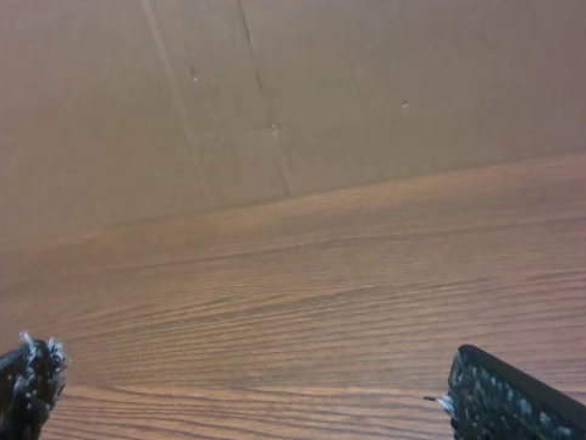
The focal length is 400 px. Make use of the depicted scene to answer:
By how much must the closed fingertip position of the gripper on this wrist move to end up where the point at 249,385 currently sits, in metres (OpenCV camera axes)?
(-0.028, 0.104, 0.234)

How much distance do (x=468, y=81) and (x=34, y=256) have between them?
0.80 metres

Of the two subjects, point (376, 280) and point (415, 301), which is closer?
point (415, 301)

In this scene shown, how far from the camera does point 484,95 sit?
1.812ft

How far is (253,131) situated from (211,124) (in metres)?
0.07

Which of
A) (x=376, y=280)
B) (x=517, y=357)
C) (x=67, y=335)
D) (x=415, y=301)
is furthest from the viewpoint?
(x=67, y=335)

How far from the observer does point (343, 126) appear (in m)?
0.60

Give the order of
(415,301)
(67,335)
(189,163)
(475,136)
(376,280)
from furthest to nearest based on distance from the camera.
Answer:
(189,163)
(475,136)
(67,335)
(376,280)
(415,301)

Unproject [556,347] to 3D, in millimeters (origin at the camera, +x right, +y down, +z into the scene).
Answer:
(187, 91, 298)

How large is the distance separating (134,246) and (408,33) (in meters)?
0.52

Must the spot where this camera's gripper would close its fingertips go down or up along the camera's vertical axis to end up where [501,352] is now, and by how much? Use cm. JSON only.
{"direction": "down", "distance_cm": 6.3}

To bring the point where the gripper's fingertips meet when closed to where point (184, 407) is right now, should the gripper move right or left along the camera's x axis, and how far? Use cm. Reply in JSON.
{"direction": "left", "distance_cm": 8.2}

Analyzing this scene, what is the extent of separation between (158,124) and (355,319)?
468 millimetres

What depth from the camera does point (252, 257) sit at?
0.52 metres

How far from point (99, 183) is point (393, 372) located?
2.059 feet

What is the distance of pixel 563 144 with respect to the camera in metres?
0.56

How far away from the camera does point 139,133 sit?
0.66 metres

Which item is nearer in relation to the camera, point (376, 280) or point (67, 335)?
point (376, 280)

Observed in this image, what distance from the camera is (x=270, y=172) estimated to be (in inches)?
25.68

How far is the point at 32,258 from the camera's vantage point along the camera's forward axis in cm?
71.3

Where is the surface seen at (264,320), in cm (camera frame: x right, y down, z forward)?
(-3.0, 10.1, 39.8)

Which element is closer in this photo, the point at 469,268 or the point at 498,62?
the point at 469,268

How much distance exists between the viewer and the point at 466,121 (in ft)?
1.87

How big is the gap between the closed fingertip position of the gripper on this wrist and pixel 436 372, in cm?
24.8

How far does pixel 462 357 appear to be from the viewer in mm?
95

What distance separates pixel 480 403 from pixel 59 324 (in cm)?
52.8

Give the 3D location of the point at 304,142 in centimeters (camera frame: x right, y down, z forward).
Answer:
(1.7, -12.1, 62.0)
